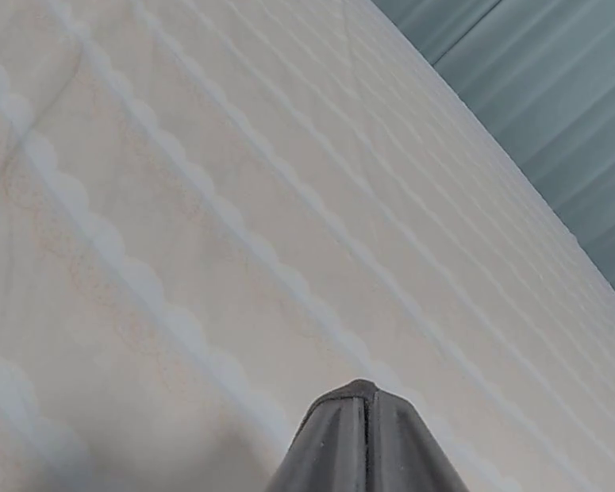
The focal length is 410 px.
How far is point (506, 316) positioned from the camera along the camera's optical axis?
1.375ft

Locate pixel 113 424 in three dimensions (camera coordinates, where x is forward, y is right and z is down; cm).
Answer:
(15.5, -7.8, 7.2)

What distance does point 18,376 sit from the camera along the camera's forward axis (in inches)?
5.56

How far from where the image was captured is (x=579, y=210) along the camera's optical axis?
48.54 inches

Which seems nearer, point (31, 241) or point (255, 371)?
point (31, 241)

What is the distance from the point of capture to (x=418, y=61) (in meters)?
0.869

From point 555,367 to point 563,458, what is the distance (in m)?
0.125

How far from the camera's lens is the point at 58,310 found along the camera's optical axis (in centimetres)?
16.4

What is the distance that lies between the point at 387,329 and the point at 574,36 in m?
1.274

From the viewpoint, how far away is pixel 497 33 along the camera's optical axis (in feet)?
3.700

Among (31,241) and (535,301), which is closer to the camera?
(31,241)

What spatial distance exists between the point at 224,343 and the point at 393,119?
1.359ft

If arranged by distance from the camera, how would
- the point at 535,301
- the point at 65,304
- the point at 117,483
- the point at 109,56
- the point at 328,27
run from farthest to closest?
the point at 328,27
the point at 535,301
the point at 109,56
the point at 65,304
the point at 117,483

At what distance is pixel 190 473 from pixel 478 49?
1392 mm

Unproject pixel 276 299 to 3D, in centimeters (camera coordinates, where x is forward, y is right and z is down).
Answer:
(24.2, -1.8, 3.1)

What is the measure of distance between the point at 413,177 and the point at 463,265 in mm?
118

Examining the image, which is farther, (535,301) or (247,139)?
(535,301)

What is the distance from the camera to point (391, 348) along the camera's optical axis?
0.917ft

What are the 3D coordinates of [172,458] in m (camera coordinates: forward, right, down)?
(0.162, -0.057, 0.088)

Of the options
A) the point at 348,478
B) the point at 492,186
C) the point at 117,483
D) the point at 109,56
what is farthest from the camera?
the point at 492,186

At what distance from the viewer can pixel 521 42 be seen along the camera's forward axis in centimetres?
110.2

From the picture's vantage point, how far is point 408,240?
37.2 centimetres

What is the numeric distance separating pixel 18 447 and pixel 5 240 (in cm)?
8.5
